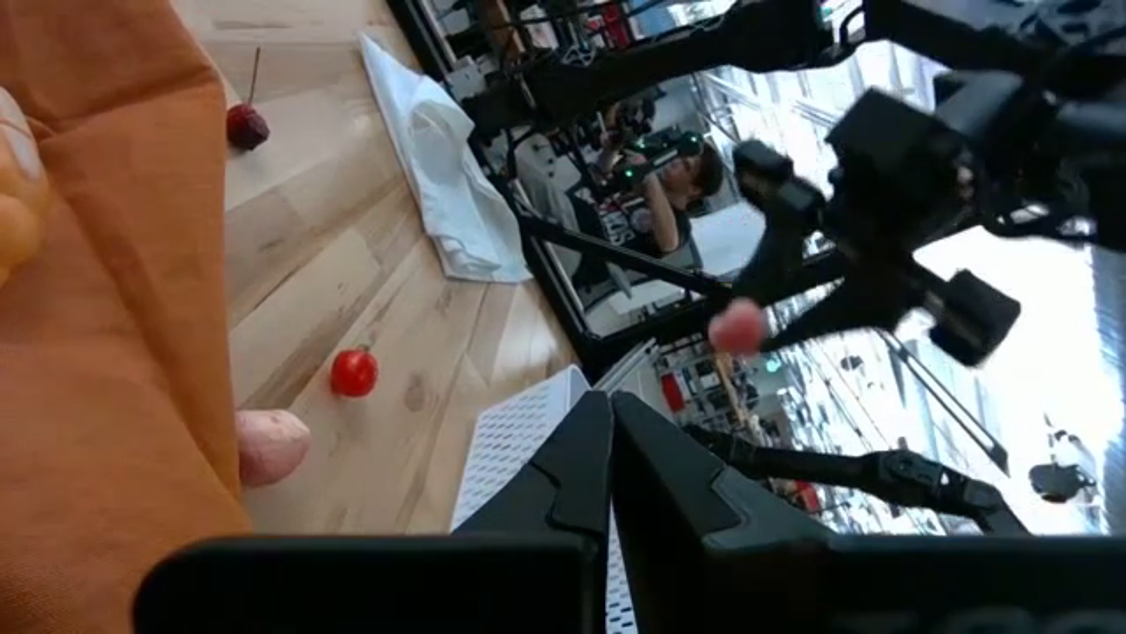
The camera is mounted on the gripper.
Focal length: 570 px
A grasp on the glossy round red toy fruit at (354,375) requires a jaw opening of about 2.3 centimetres.
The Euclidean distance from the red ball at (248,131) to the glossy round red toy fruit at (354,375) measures 14.1 centimetres.
